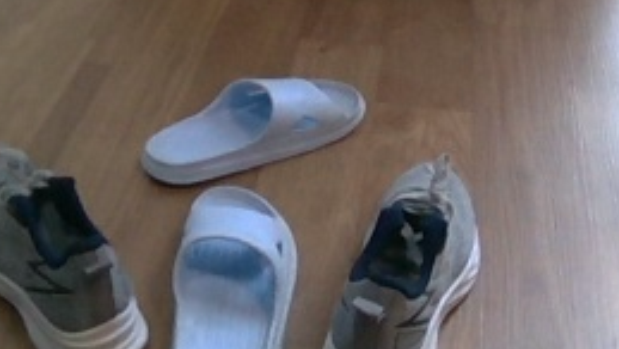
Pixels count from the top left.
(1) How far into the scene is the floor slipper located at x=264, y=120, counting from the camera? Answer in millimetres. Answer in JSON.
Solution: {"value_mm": 967}
